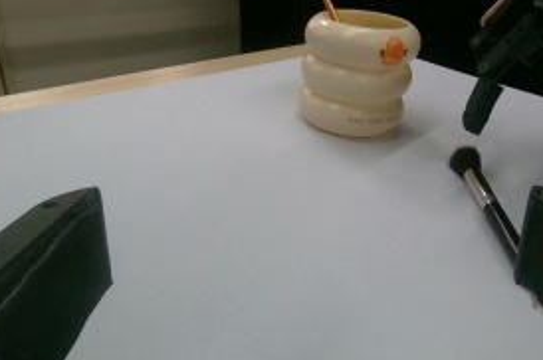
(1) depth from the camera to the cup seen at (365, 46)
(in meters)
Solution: Close to 0.346 m.
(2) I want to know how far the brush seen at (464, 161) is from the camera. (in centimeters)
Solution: Looks like 34.4 cm.
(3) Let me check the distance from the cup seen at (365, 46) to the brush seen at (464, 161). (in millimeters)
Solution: It's about 122 mm.
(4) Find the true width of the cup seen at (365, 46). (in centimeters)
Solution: About 9.6 cm, judging by the image.
